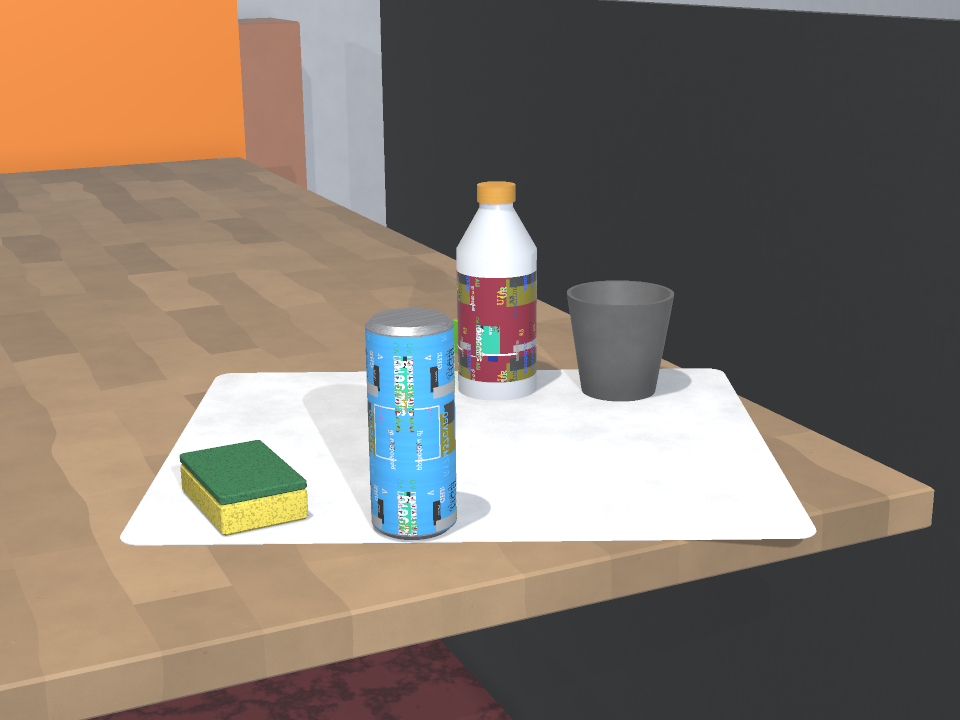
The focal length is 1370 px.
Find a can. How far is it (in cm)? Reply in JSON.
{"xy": [411, 422], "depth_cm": 80.8}
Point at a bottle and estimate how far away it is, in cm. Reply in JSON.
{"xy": [496, 300], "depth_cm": 106.7}
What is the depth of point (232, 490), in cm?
84.3
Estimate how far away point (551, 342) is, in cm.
125.2
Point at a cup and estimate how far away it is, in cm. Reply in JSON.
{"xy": [619, 337], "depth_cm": 106.1}
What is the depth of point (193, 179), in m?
2.164
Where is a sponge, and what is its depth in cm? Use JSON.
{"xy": [243, 487], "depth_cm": 84.7}
